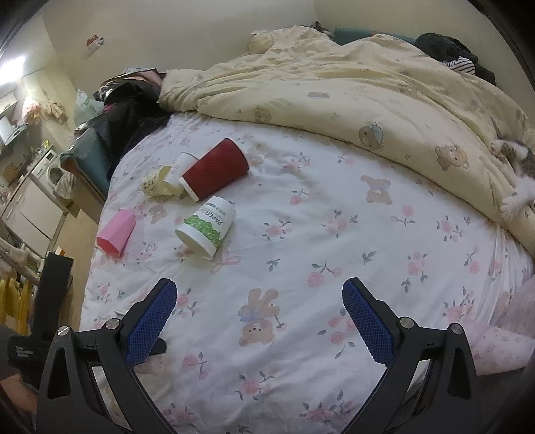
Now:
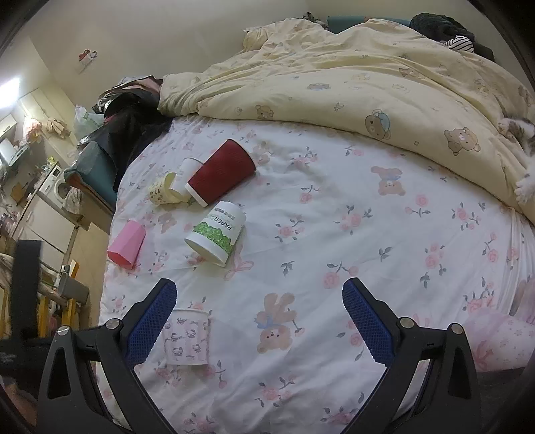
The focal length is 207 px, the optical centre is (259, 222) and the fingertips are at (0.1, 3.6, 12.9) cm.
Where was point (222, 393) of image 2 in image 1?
[202, 384]
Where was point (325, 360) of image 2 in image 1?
[307, 355]
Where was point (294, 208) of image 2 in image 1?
[284, 209]
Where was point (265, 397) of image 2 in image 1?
[245, 390]
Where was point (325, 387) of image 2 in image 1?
[306, 382]
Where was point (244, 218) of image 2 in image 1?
[234, 215]
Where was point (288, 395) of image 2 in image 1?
[268, 388]
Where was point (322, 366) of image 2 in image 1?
[303, 361]
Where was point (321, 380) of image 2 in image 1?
[302, 374]
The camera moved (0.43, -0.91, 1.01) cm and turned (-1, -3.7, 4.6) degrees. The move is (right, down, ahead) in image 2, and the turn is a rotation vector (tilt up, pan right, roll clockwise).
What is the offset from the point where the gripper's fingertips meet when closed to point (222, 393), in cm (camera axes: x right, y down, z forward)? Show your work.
Same point in image 1: (202, 384)
Lens distortion: too large to triangulate
Depth by eye ≈ 18.2 cm
Right of the camera ≈ -4.4 cm
Down from the camera ≈ 20.8 cm
Offset = (right, down, depth) - fingertips = (-4.4, 20.8, 18.2) - (0.1, 3.6, 12.9) = (-4.5, 17.2, 5.3) cm
Between the fingers? no
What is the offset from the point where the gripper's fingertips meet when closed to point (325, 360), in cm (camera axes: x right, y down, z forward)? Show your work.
Same point in image 1: (307, 355)
Lens distortion: too large to triangulate
Depth by eye ≈ 17.6 cm
Right of the camera ≈ 7.1 cm
Down from the camera ≈ 14.8 cm
Offset = (right, down, depth) - fingertips = (7.1, 14.8, 17.6) - (0.1, 3.6, 12.9) = (7.0, 11.2, 4.7) cm
Between the fingers? no
